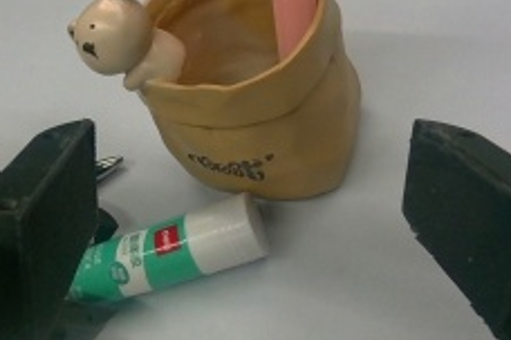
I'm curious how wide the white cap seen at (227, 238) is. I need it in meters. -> 0.028 meters
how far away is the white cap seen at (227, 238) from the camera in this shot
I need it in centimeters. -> 17.8 centimeters
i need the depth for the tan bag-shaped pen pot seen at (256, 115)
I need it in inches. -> 6.0 inches
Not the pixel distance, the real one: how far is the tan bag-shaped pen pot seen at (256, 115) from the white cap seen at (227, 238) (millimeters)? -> 52 millimeters
